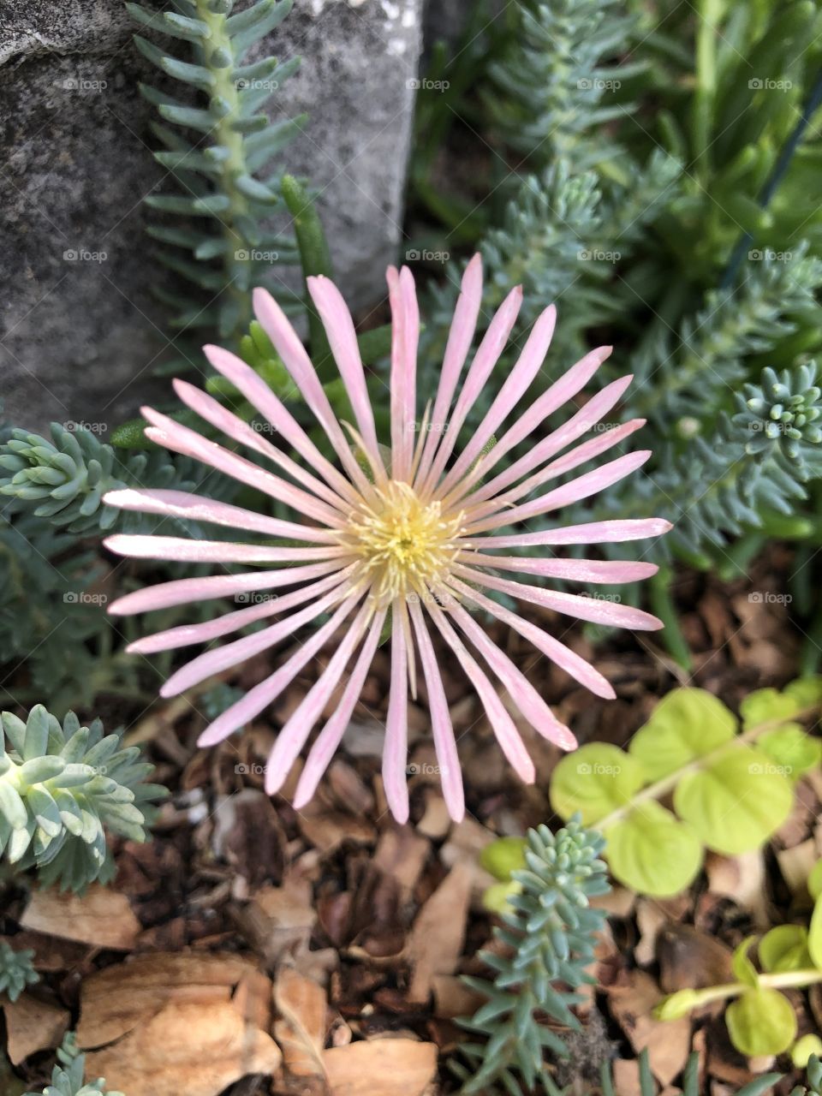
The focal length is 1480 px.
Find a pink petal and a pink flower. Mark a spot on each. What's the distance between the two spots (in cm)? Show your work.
Pink petal: pixel (211, 550), depth ≈ 12.3 cm
Pink flower: pixel (390, 532), depth ≈ 14.2 cm
Gap across the image ≈ 1.5 cm
Depth gap = 14.2 − 12.3 = 1.9 cm
Straight-line distance = √(gap across the image² + depth gap²) = √(1.5² + 1.9²) = 2.4 cm
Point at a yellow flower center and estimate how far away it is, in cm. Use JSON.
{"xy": [402, 543], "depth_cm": 14.2}
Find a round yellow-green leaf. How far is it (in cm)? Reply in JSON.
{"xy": [735, 801], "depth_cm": 15.4}
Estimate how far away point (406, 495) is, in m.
0.14
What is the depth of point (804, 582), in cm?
17.4
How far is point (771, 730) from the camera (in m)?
0.16
